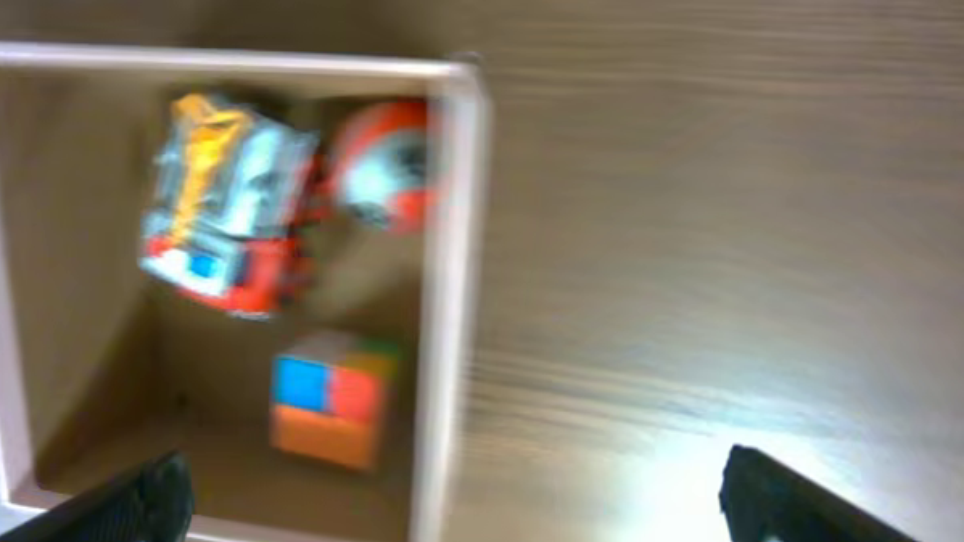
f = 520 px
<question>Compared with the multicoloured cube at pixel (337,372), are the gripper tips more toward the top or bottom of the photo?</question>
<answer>Bottom.</answer>
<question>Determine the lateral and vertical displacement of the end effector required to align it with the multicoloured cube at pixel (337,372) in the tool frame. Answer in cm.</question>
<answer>Left by 5.1 centimetres and down by 6.6 centimetres.</answer>
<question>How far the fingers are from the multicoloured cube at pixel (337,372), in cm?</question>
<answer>Approx. 15.7 centimetres.</answer>
